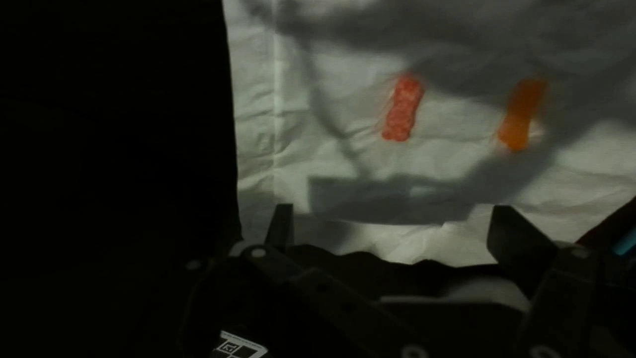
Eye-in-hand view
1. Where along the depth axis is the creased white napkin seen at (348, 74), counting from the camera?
145 mm
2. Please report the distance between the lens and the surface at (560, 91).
145 mm
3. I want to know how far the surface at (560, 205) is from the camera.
189 mm
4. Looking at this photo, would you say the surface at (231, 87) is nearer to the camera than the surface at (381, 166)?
Yes
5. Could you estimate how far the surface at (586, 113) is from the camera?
152 mm
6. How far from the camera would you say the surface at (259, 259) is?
112 mm
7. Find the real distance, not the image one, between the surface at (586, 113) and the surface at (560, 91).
18 mm
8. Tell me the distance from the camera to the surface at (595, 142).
162 mm
